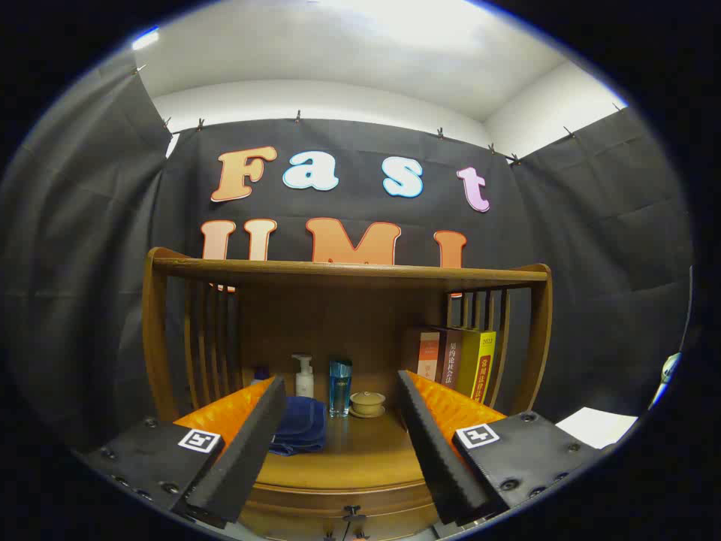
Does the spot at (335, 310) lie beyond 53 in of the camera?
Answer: nope
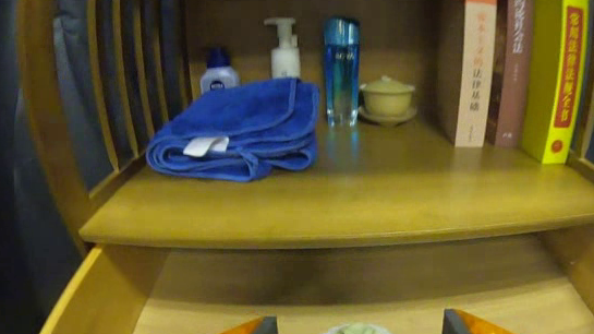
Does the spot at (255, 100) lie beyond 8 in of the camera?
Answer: yep
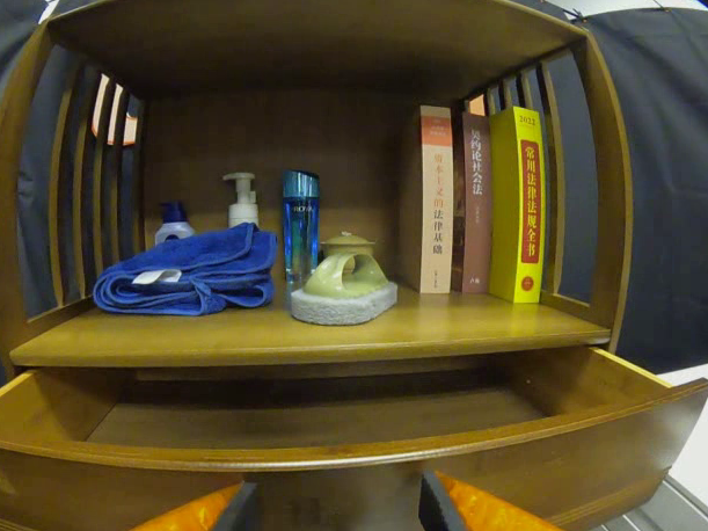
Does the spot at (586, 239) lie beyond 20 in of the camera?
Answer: yep
